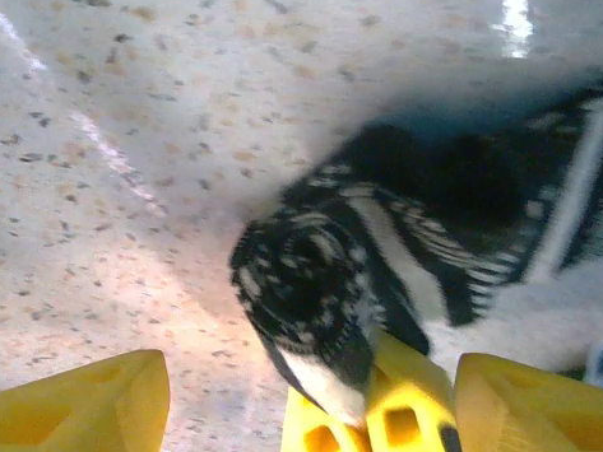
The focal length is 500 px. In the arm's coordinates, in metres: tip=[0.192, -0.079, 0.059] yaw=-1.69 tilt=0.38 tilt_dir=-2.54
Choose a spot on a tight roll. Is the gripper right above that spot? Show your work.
Tight roll: pixel (310, 273)
Where the gripper would land: (268, 225)
Gap right in the image ~ 0.008 m
Gap up in the image ~ -0.007 m
Image right, in the arm's axes = (cos(yaw), sin(yaw)) = (cos(-1.69), sin(-1.69)) = (-0.119, -0.993)
Image up, in the arm's axes = (-sin(yaw), cos(yaw)) = (0.993, -0.119)
Move = gap right * image right + gap up * image up = 0.008 * (-0.119, -0.993) + (-0.007) * (0.993, -0.119) = (-0.008, -0.007) m
New position = tip + move = (0.192, -0.079) + (-0.008, -0.007) = (0.184, -0.086) m
Length of the move = sqrt((-0.008)**2 + (-0.007)**2) = 0.011 m
Lined up (within 0.02 m)? 0.011 < 0.02, so yes
